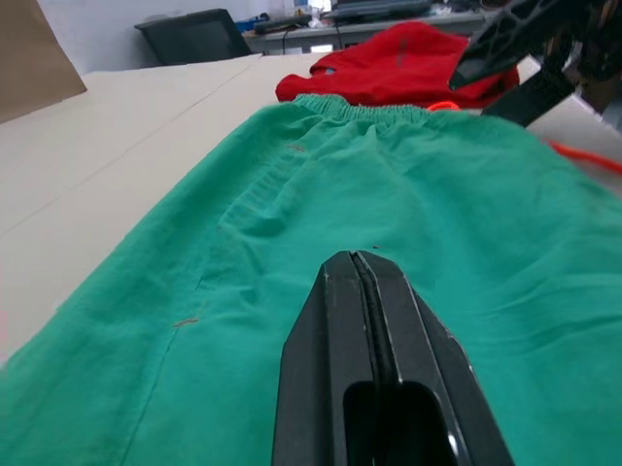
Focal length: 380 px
Between the surface at (266, 263) and the surface at (397, 167), the distance is 9.4 cm.
The surface at (430, 332) appears at a camera distance of 6.4 cm.
Of the surface at (434, 255) and the surface at (550, 54), the more distant from the viewpoint is the surface at (550, 54).
The distance separating the surface at (430, 332) and the surface at (225, 162) is roughly 14.7 cm.
A straight line from the surface at (445, 154) to the surface at (434, 255) would be 6.8 cm long.
